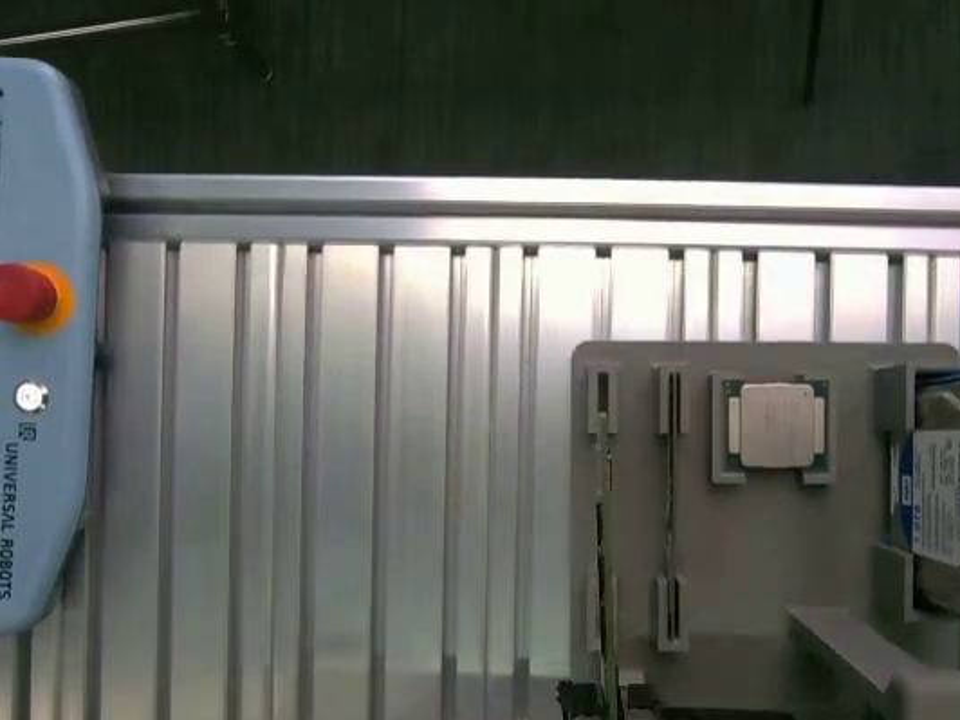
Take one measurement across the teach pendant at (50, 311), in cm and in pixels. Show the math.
True size: about 27.5 cm
Edge pixels: (50, 67), (50, 603)
Size in pixels = 603 - 67 = 536 px
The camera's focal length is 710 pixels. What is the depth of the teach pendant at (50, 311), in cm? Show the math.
Depth = focal length * true size / size in pixels = 710 * 27.5 / 536 = 36.4 cm
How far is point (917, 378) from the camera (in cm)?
34.6
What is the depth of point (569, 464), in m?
0.383
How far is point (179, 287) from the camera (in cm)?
39.0
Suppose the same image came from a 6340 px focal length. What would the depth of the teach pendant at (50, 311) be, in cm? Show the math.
Depth = focal length * true size / size in pixels = 6340 * 27.5 / 536 = 325.3 cm
